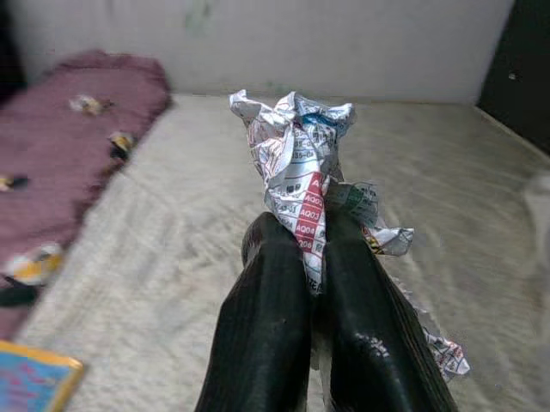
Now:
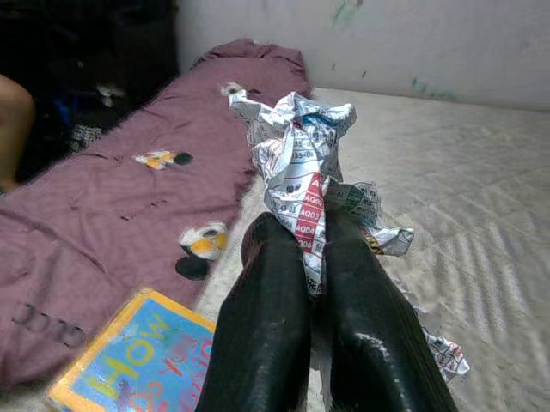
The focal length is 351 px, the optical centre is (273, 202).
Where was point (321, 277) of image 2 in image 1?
on the gripper
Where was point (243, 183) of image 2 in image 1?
[87, 199]
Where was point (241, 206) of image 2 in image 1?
[85, 223]
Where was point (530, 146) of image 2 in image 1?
[364, 134]
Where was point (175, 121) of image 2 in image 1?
[13, 142]
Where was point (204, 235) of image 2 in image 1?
[35, 260]
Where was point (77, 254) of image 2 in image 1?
out of view
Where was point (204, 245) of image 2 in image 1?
[33, 271]
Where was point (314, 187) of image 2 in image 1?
moved
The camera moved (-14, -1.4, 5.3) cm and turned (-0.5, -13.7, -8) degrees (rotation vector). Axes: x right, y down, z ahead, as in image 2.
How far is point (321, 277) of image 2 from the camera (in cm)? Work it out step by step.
Match in image 1: it moves with the camera, so can't triangulate
Depth by eye: about 7.2 cm
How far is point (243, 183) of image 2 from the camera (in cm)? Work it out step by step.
Match in image 1: (87, 199)
Lens distortion: small
Without the rotation = (87, 199) rotated by (0.5, 13.7, 8) degrees = (186, 178)
Shift in x = 186 - 243 = -57 px
Pixels from centre = 186 - 273 = -87 px
Depth = (focal length * move right - pixels from centre * move ahead) / shift = (351 * (-14) - (-87) * 5.3) / (-57) = (-4914 - (-461.1)) / (-57) = -4452.9 / (-57) = 78.1 cm
